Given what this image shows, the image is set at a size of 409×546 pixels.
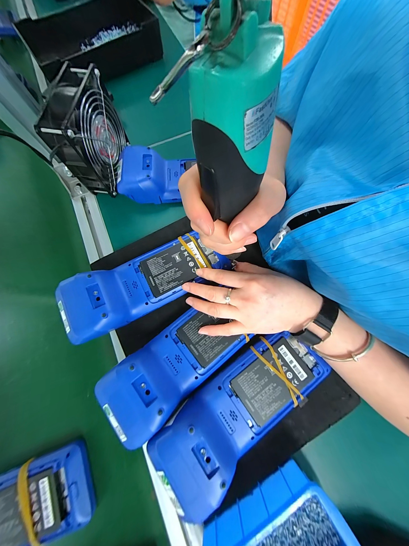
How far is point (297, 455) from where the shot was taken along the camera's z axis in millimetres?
219

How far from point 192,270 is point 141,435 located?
0.619 ft

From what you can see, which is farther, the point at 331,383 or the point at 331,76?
the point at 331,383

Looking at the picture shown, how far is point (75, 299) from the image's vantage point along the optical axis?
0.713 ft

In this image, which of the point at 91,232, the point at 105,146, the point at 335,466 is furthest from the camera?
the point at 91,232

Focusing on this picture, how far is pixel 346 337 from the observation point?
19.4 cm

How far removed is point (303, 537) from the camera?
0.194 m

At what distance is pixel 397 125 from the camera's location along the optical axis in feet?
0.404

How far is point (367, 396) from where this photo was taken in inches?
7.93

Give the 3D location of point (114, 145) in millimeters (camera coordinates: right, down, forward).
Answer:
(-145, -206, 291)

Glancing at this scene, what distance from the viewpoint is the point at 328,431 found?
22.2cm

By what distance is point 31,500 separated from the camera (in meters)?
0.205

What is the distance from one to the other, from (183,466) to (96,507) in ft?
0.508

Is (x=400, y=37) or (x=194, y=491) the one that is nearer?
(x=400, y=37)

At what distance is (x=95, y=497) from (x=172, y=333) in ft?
0.720

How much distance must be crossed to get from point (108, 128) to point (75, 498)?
486mm

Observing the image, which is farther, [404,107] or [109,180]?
[109,180]

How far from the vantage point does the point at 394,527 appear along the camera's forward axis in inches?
7.97

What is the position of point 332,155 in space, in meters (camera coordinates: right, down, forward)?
(0.120, -0.109, 0.167)

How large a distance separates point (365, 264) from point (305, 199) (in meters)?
0.067

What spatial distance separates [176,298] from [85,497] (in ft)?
0.822

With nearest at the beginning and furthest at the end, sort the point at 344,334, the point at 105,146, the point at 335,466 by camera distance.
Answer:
the point at 344,334
the point at 335,466
the point at 105,146

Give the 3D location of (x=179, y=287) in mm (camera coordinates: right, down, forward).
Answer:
(-35, 21, 253)
